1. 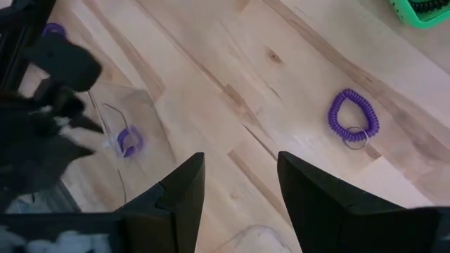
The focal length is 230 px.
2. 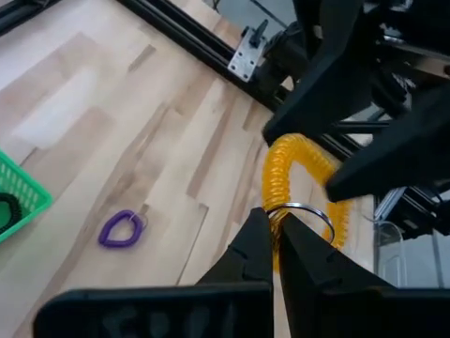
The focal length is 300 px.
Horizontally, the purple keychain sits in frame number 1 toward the right.
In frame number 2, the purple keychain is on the left.
